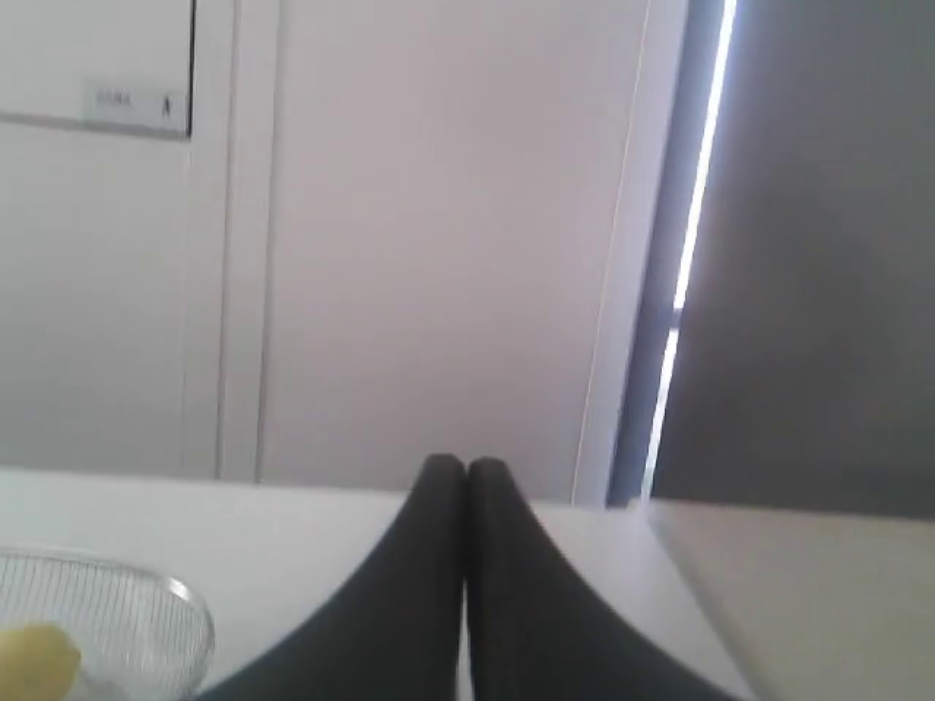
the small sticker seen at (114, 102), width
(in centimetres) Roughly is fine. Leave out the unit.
6
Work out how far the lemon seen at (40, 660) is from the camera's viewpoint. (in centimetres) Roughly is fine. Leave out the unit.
44
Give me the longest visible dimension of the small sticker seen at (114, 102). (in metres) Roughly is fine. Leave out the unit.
0.14
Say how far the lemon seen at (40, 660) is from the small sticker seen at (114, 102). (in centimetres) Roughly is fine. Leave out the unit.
75
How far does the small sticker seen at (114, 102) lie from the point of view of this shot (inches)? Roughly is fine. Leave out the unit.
38
